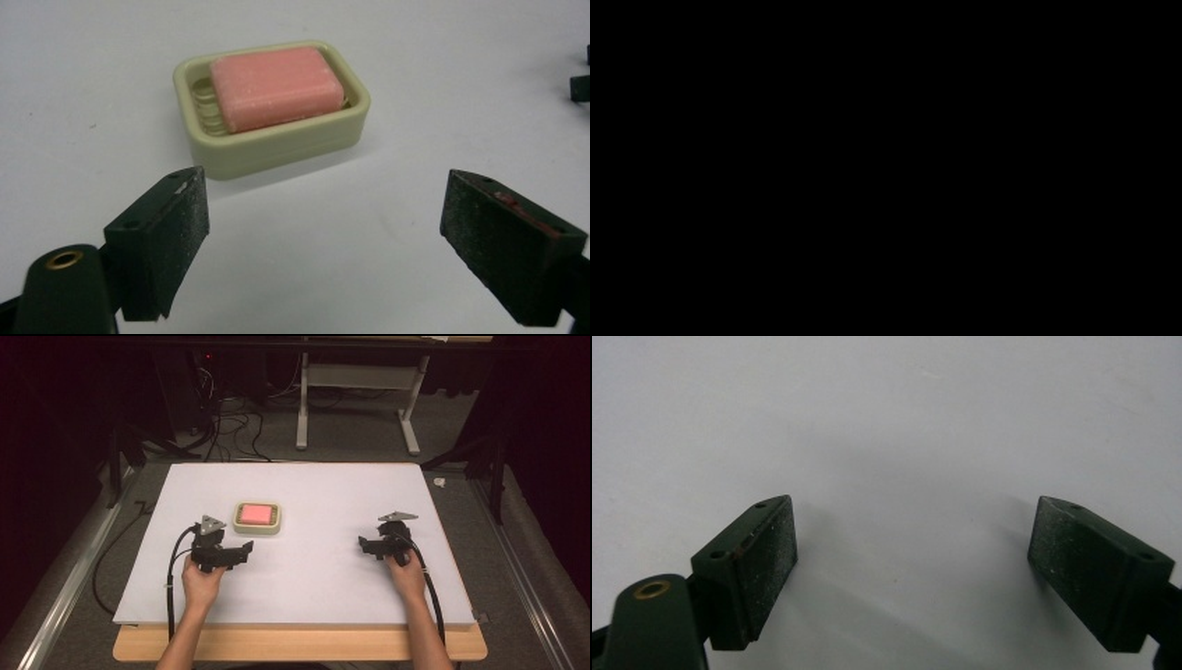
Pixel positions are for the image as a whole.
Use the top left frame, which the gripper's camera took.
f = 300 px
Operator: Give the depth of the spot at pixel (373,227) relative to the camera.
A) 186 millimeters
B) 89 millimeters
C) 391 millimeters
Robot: A) 186 millimeters
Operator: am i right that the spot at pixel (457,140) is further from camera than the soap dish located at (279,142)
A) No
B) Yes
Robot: B) Yes
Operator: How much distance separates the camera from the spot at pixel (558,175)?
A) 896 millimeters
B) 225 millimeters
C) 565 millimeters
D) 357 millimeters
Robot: B) 225 millimeters
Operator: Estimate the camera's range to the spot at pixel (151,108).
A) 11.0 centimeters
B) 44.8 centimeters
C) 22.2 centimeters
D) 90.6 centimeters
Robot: C) 22.2 centimeters
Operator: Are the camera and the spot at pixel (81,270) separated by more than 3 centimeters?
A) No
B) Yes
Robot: B) Yes
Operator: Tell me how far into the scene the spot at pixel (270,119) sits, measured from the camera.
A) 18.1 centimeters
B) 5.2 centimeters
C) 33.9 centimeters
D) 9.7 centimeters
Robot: A) 18.1 centimeters
